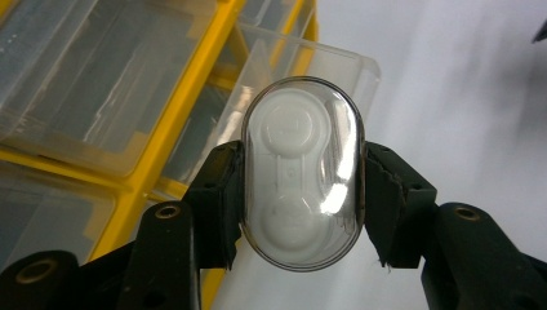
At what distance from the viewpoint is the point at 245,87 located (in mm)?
178

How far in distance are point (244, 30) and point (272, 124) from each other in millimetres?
138

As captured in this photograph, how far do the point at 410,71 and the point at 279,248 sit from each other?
0.37 m

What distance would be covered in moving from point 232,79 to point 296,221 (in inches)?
8.07

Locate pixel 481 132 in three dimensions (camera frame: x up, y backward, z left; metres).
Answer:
(0.028, -0.338, -0.253)

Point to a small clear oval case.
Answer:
(301,171)

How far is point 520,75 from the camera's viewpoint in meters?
0.35

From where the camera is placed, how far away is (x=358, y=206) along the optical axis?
0.276ft

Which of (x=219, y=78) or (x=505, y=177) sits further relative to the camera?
(x=505, y=177)

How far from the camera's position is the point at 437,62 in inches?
14.60

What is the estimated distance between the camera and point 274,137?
0.273 ft

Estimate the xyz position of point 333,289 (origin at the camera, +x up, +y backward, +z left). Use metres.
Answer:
(-0.149, -0.309, -0.066)

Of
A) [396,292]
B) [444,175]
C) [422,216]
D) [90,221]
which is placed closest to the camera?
[422,216]

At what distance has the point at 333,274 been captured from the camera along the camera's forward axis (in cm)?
31.4

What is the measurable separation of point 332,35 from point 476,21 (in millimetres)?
196

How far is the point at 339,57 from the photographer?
170 mm

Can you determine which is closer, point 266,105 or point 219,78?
point 266,105

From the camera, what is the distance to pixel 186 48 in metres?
0.16
